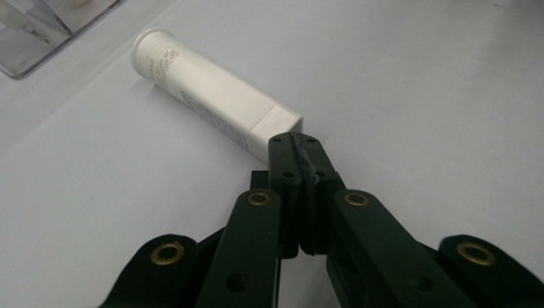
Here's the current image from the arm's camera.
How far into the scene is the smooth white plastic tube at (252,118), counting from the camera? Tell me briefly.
0.112 metres.

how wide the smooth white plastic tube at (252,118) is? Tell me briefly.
About 0.023 metres across.

